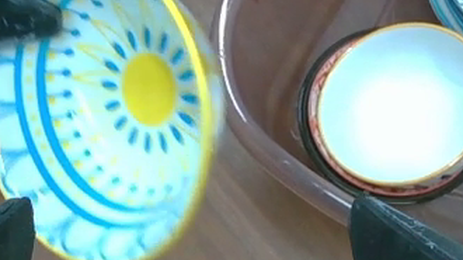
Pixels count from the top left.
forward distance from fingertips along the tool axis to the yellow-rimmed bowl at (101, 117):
0.08 m
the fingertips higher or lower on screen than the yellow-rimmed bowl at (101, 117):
lower
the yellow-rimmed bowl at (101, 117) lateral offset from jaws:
left by 0.04 m
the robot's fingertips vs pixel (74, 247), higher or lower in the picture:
higher
